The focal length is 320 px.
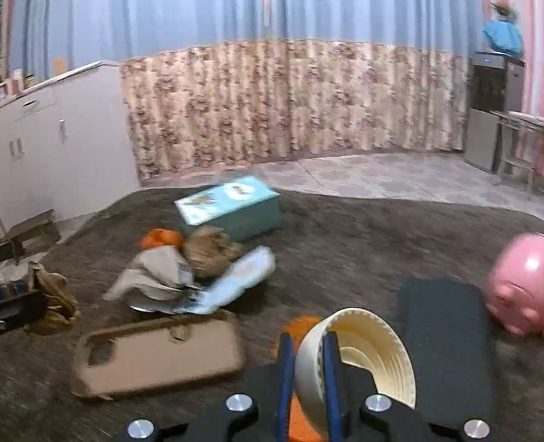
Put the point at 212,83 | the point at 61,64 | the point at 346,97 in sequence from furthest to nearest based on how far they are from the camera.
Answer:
the point at 346,97
the point at 212,83
the point at 61,64

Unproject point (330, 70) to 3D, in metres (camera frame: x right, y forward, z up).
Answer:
(0.414, 2.262, 1.169)

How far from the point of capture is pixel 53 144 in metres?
1.517

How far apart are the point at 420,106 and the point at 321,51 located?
3.212 feet

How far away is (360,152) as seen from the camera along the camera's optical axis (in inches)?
102.52

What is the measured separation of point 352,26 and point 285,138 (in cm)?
105.7

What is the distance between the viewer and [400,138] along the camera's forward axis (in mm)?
2577

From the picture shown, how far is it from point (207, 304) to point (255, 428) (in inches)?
8.80

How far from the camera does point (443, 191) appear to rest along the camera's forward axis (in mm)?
1864

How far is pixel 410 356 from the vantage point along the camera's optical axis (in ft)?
0.651

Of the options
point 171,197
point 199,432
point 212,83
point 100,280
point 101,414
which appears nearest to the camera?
point 199,432

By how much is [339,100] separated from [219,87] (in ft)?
3.052

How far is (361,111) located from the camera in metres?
2.447

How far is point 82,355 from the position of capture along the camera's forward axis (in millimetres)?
238

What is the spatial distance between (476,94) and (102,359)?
3027mm

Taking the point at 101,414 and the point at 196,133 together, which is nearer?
the point at 101,414

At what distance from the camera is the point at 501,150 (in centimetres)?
210.8

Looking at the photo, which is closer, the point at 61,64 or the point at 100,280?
the point at 100,280

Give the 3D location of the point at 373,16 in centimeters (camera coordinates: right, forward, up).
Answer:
(73.8, 207.8, 163.6)

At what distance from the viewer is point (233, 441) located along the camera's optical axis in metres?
0.060

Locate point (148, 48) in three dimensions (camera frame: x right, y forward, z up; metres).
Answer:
(-0.900, 1.942, 1.238)

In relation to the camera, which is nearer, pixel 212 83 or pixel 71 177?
pixel 71 177

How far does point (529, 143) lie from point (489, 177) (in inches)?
18.25
